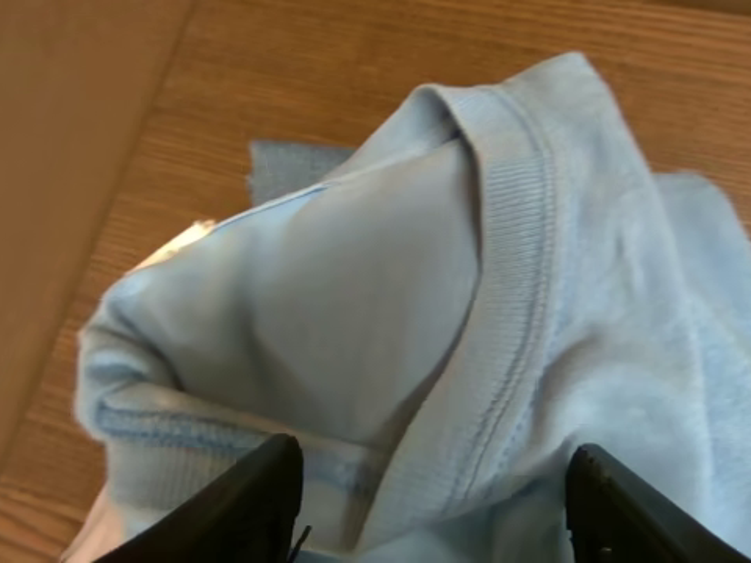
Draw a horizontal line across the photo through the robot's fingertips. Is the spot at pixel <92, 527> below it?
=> Yes.
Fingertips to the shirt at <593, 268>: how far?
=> That's about 0.053 meters.
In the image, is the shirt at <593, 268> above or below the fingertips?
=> In the image, the shirt at <593, 268> is above the fingertips.
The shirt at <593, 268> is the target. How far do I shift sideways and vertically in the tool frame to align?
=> Move the gripper 0.035 meters to the right and 0.026 meters up.
